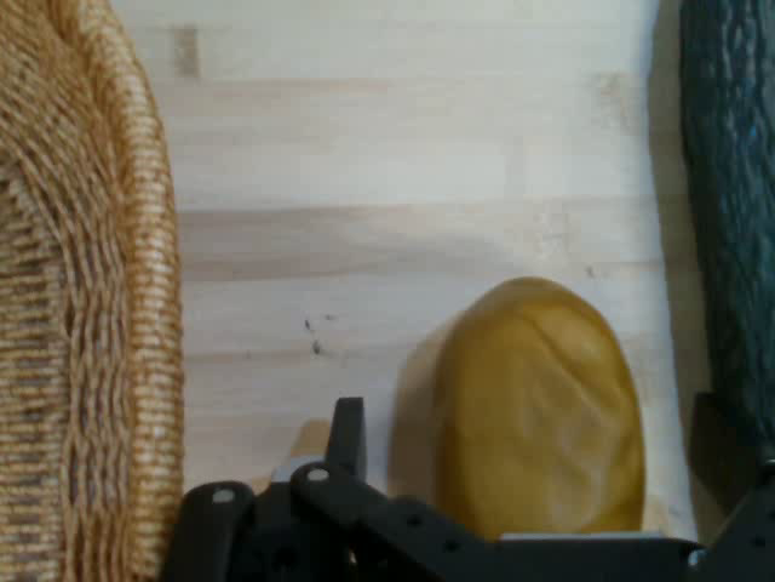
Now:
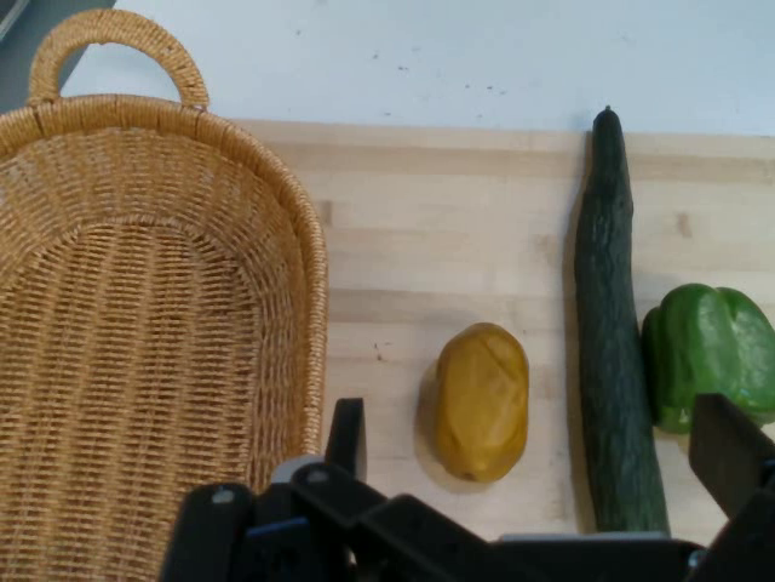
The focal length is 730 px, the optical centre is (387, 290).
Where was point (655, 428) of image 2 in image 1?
out of view
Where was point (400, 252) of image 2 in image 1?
[340, 127]
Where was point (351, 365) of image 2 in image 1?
[262, 368]
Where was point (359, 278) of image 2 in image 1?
[263, 185]
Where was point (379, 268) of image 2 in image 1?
[302, 162]
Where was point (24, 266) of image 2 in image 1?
out of view
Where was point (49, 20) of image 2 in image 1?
out of view
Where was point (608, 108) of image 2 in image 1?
out of view
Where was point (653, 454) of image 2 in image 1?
out of view
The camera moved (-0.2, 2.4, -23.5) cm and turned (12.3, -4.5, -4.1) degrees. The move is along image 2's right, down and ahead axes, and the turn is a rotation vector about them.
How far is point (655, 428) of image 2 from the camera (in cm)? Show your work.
In image 1: out of view, so can't triangulate
Depth by eye ≈ 44.4 cm
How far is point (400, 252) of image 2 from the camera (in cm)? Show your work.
In image 1: (340, 127)
Lens distortion: small
Without the rotation = (340, 127) rotated by (-12.3, 4.5, 4.1) degrees = (404, 286)
Shift in y = 286 - 252 = 34 px
Pixels from centre = 286 - 290 = -4 px
Depth = (focal length · move down - pixels from centre · move ahead) / shift = (730 · 2.4 - (-4) · (-23.5)) / 34 = (1752 - 94) / 34 = 1658 / 34 = 48.8 cm
